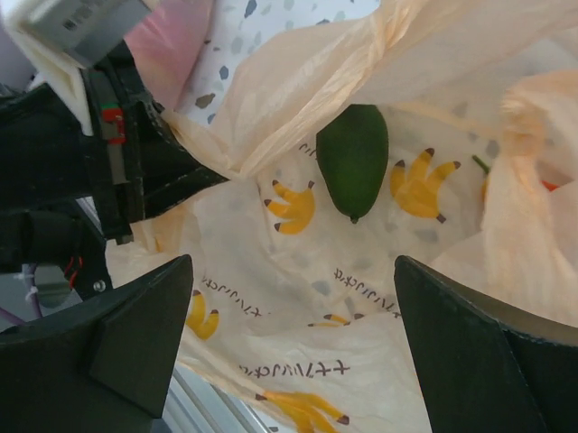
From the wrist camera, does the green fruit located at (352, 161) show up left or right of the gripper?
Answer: Right, I think.
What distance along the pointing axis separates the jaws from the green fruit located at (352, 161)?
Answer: Approximately 13.6 centimeters.
